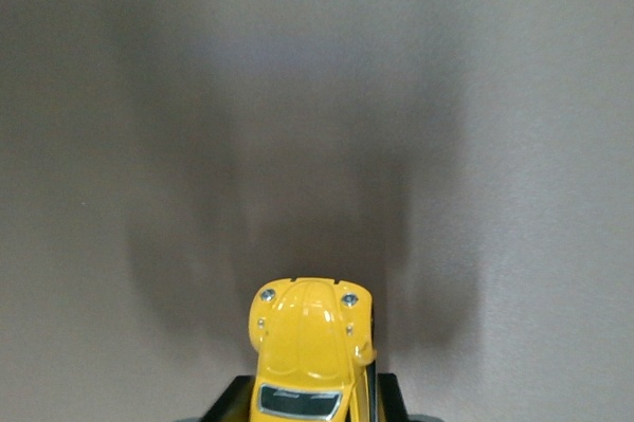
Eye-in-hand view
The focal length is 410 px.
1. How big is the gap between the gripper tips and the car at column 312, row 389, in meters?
~0.039 meters.
